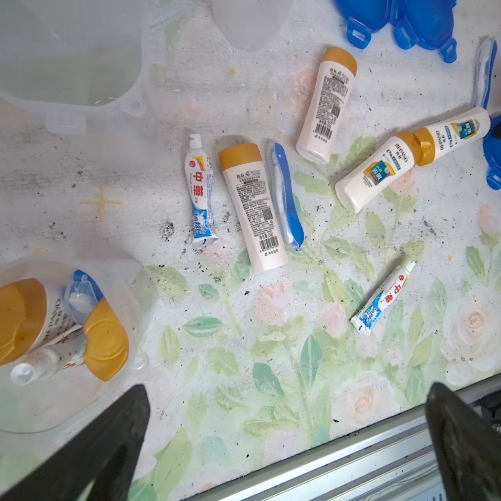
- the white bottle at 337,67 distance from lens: 0.307 m
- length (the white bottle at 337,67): 0.124 m
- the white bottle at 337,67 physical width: 0.036 m
